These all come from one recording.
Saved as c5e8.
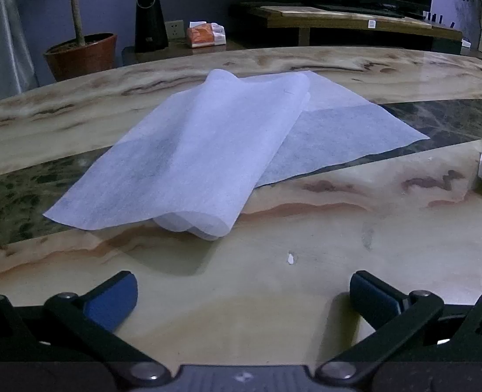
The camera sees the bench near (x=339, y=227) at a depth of 19 cm.
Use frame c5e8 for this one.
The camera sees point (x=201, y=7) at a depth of 124 cm.
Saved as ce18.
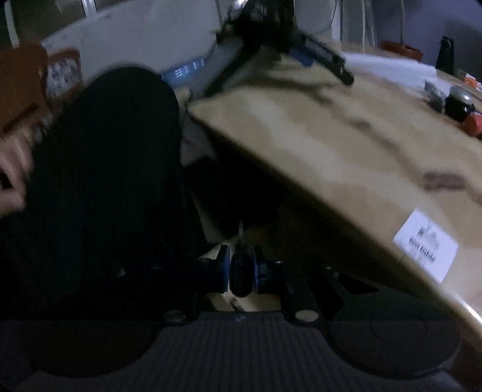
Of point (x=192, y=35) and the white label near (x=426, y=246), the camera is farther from point (x=192, y=35).
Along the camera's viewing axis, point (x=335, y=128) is 20 cm out.
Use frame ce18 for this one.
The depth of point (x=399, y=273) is 11 cm.
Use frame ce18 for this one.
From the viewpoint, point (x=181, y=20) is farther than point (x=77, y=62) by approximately 57 cm.
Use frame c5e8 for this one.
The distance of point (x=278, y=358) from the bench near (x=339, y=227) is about 9 cm.
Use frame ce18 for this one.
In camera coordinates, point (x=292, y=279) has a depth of 8 cm.
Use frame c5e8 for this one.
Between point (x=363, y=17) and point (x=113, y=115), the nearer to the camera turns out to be point (x=113, y=115).
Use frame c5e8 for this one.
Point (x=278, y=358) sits 13 cm from the camera.
